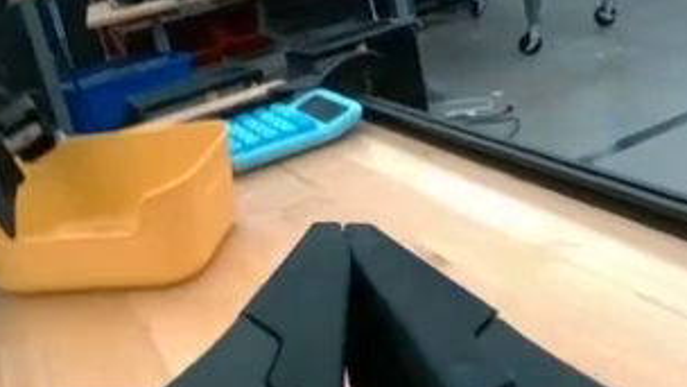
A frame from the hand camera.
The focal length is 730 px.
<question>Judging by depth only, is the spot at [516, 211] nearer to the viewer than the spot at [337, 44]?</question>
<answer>Yes.</answer>
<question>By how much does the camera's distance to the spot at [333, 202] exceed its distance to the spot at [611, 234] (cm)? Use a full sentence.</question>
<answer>Relative to the spot at [611, 234], the spot at [333, 202] is further back by 11.0cm.</answer>
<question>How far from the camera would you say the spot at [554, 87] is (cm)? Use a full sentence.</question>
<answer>From the viewpoint of this photo, the spot at [554, 87] is 303.1cm away.</answer>
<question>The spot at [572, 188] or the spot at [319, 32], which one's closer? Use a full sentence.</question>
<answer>Of the spot at [319, 32] and the spot at [572, 188], nearest the camera position is the spot at [572, 188].</answer>
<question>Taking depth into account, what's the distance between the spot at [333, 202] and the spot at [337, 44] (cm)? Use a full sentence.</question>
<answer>Measured point to point, the spot at [333, 202] and the spot at [337, 44] are 209.7cm apart.</answer>
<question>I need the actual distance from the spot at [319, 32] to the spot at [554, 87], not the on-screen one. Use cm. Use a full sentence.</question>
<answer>From the spot at [319, 32] to the spot at [554, 87] it is 98.0cm.</answer>
